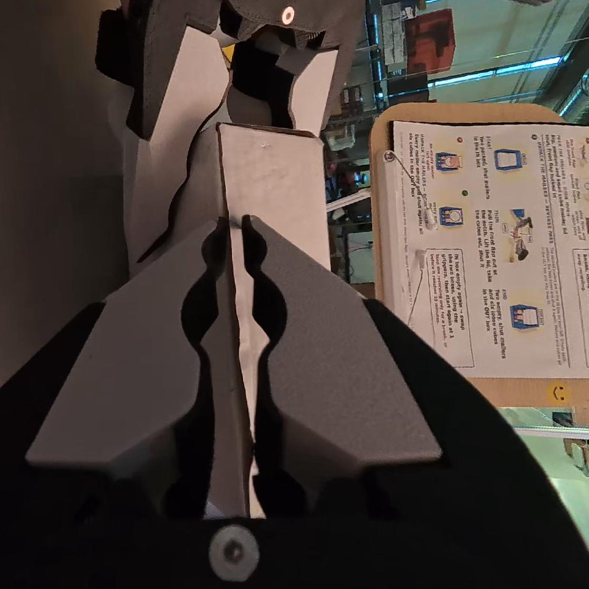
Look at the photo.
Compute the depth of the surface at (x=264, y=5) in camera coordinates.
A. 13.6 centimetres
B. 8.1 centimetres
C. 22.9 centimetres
A. 13.6 centimetres

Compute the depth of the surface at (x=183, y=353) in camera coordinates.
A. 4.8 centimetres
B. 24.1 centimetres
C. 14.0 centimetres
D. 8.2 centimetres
D. 8.2 centimetres

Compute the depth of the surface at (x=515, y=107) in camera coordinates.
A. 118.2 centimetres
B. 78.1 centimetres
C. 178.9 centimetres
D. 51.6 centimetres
D. 51.6 centimetres

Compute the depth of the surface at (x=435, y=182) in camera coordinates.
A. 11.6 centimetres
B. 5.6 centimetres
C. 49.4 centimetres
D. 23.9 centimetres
C. 49.4 centimetres

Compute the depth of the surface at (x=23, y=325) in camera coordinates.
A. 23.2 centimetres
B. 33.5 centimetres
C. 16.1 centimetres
C. 16.1 centimetres

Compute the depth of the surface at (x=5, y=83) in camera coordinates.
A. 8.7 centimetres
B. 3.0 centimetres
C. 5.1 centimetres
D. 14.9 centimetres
D. 14.9 centimetres

